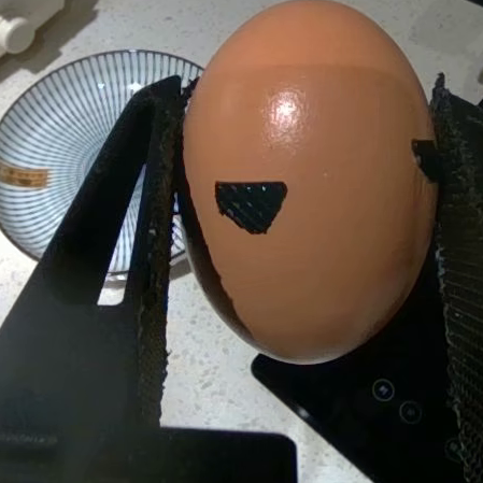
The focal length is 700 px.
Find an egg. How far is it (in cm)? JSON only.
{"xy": [310, 196], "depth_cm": 9.2}
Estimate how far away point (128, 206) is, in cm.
9.8
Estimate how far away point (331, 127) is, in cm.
9.3
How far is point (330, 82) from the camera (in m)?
0.09
